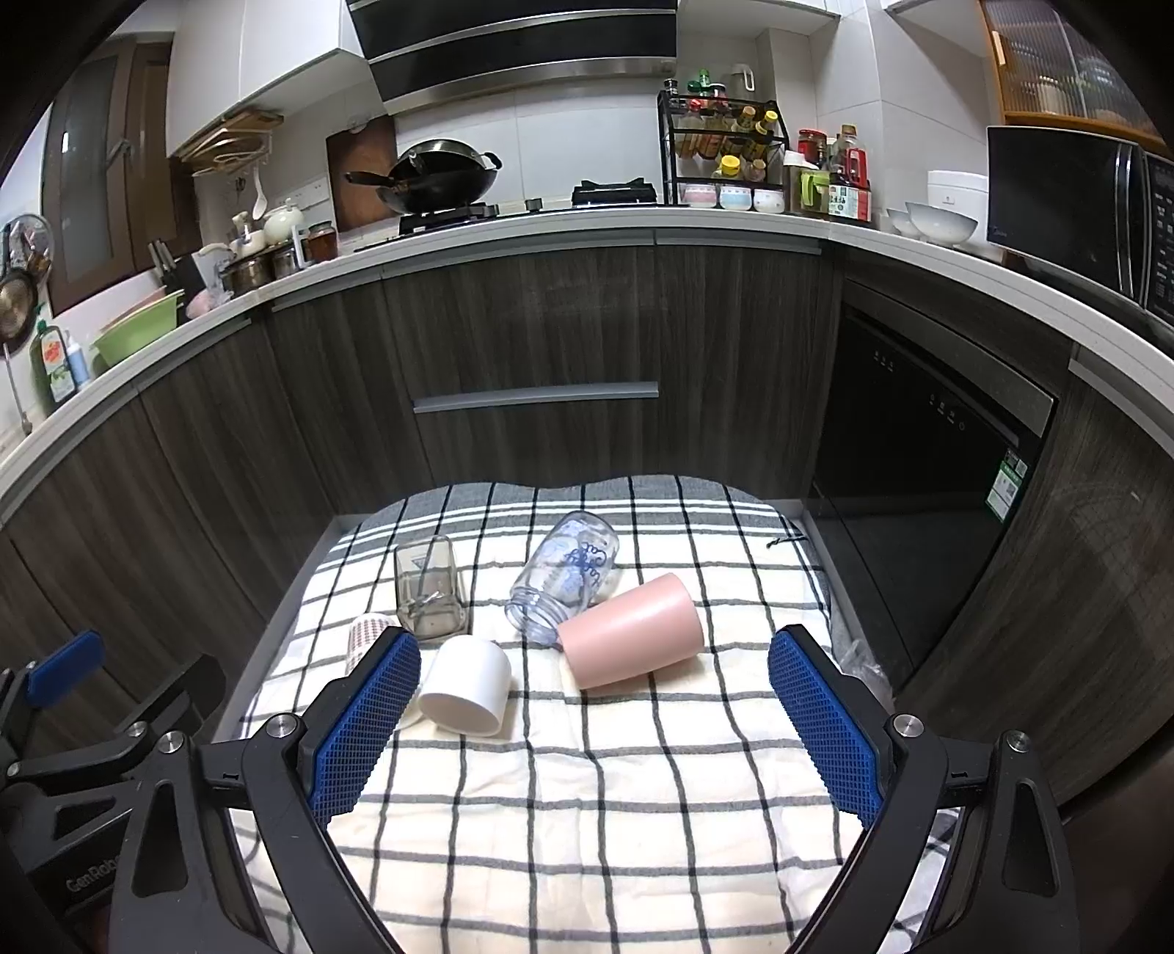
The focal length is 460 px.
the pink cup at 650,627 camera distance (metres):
0.339
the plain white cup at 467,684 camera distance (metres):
0.305
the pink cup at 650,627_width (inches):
2.6
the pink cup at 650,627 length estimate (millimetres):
105
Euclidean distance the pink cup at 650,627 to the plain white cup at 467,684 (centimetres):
14.5
